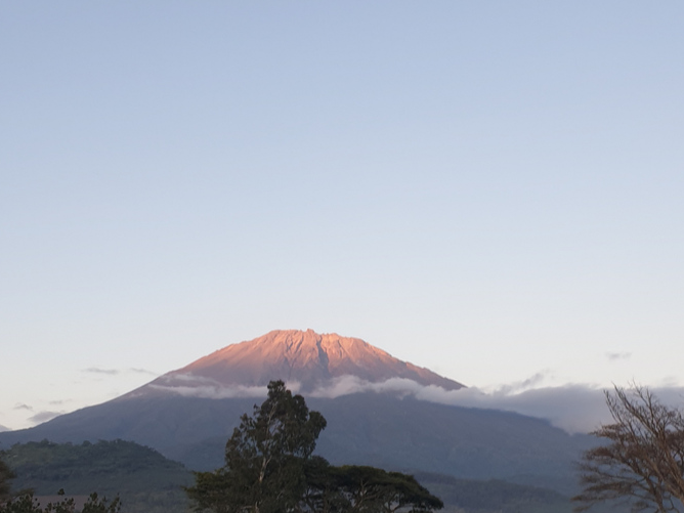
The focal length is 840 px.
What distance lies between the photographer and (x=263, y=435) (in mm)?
48743

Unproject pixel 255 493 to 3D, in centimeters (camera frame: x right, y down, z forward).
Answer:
(-492, 1344, 4756)

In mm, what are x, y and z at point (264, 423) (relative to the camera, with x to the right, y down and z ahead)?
(-4536, 9801, 49117)

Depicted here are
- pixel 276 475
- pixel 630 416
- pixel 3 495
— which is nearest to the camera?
pixel 630 416

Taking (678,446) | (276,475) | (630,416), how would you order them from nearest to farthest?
(630,416) → (678,446) → (276,475)

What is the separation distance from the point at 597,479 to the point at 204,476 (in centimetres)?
2467

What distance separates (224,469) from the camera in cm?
5458

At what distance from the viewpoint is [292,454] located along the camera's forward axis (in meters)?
49.1

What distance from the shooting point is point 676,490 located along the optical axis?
92.5ft

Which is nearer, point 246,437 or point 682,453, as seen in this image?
point 682,453

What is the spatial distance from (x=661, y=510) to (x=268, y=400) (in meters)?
21.7

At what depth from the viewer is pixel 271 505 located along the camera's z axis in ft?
153

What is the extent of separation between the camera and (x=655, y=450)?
3325 centimetres

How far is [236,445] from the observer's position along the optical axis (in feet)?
160

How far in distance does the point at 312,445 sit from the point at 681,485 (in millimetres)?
27562

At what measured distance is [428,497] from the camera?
185 feet

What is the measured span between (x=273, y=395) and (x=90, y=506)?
1241 cm

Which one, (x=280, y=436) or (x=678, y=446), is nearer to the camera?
(x=678, y=446)

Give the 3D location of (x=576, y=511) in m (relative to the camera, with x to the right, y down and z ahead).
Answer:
(15.51, 16.85, 55.68)

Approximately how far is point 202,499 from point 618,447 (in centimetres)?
2532

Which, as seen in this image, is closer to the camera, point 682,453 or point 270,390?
point 682,453

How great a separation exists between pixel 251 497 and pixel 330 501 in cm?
636

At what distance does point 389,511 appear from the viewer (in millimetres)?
51658
